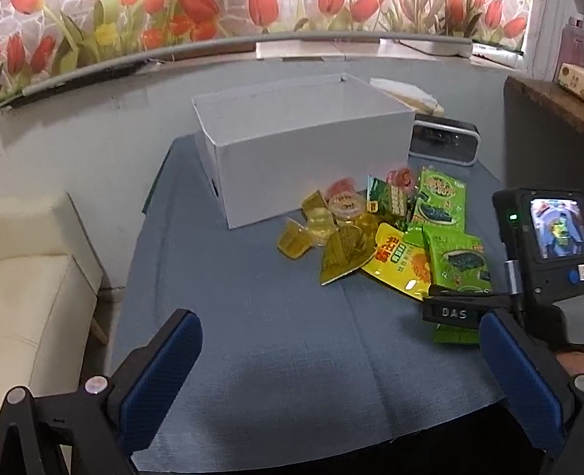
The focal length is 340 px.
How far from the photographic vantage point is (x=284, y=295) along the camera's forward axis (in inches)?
14.01

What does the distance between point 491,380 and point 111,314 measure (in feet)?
3.737

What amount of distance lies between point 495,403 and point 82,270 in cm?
100.5

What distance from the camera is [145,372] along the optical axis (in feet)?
0.266

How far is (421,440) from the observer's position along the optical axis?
1.133 ft

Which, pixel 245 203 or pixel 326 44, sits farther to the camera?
pixel 326 44

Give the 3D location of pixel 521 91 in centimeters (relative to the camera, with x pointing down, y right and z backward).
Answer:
(-37.5, 58.1, -66.1)

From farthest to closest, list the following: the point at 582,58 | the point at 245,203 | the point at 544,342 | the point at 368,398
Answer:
the point at 582,58
the point at 245,203
the point at 368,398
the point at 544,342

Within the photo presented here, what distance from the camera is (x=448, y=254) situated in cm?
34.6

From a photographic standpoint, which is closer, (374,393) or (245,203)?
(374,393)

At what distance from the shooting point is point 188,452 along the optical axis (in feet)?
0.772

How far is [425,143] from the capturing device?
1.791 feet

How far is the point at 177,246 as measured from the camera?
0.415 m

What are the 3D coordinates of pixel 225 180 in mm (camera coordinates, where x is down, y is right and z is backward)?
(-65, -79, -386)

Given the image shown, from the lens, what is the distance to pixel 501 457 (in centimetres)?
28.6

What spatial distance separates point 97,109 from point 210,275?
1.889 feet

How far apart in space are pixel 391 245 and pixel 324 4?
53.6 centimetres

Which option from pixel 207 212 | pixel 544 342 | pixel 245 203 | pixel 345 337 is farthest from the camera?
pixel 207 212

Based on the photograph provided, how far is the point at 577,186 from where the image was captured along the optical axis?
1.028 metres

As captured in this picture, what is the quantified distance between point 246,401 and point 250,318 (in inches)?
3.51

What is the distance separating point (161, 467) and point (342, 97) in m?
0.629

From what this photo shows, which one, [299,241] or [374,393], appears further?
[299,241]

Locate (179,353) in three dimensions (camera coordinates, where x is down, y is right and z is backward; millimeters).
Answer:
(37, -37, -99)
